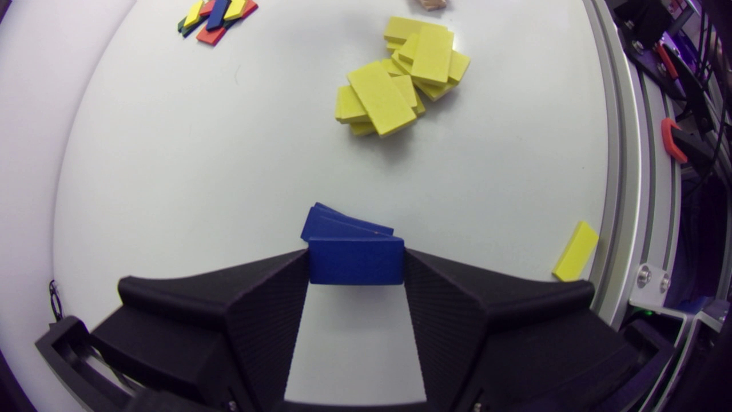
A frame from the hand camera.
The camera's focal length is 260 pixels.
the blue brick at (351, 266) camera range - 137 millimeters
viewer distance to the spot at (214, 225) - 177 millimeters
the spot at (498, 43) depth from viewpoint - 157 millimeters
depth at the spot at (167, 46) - 238 millimeters
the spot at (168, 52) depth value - 234 millimeters
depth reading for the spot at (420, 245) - 148 millimeters
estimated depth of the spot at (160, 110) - 214 millimeters
